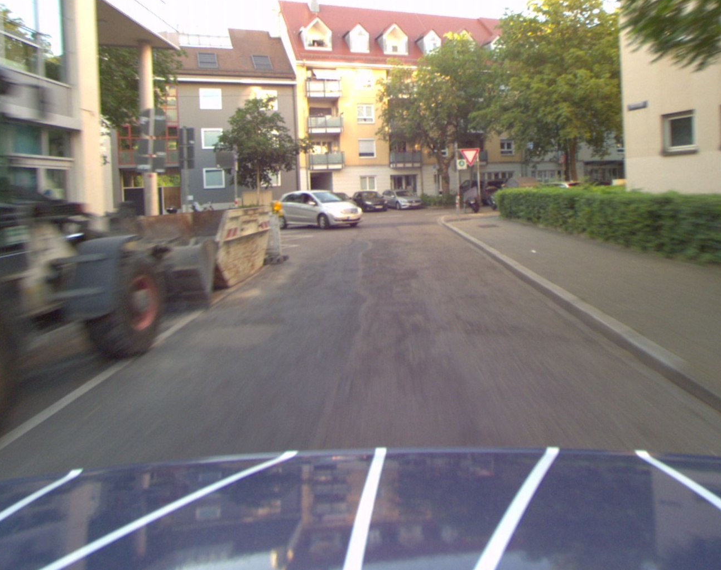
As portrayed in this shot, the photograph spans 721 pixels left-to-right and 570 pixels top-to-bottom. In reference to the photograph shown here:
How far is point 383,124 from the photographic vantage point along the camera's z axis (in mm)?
40413

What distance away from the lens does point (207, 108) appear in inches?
1416

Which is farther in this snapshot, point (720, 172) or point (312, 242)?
point (312, 242)

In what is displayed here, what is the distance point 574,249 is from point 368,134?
30416 millimetres

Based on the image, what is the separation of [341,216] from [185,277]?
13.3m

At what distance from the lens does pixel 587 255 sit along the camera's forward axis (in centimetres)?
1061

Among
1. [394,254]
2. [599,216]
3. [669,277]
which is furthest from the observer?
[394,254]

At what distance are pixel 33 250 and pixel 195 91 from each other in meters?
34.9

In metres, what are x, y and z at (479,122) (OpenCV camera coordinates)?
(8.80, -11.83, 35.39)

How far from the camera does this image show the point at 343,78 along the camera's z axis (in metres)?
38.7

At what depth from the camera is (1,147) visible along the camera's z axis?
12.3 ft

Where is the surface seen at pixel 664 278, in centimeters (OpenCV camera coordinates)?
(481, -11, 790)

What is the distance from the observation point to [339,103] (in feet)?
129

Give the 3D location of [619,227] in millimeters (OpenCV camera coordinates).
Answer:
(5310, -1180, 10113)

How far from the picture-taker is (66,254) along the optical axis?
18.0 ft

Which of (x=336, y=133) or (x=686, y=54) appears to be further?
(x=336, y=133)

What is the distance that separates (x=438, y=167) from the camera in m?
42.6

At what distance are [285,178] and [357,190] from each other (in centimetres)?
593

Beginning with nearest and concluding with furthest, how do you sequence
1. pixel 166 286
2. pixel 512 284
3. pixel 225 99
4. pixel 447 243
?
pixel 166 286 < pixel 512 284 < pixel 447 243 < pixel 225 99

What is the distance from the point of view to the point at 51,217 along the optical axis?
512 centimetres

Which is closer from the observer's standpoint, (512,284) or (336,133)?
(512,284)

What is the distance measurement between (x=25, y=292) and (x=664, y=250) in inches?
366

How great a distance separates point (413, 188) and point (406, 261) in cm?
3324
